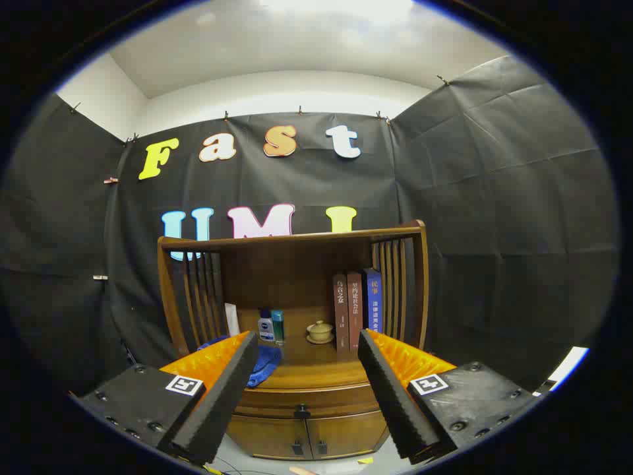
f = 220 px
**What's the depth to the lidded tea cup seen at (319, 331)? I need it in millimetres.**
Roughly 602 millimeters.

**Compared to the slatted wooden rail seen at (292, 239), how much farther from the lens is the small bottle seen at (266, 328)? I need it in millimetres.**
Roughly 248 millimeters.

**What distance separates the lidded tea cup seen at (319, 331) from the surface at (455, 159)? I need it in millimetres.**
Roughly 1072 millimeters.

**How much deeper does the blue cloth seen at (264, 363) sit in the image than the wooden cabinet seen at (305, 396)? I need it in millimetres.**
Roughly 82 millimeters.

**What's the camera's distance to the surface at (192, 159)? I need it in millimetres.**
Roughly 1100 millimeters.

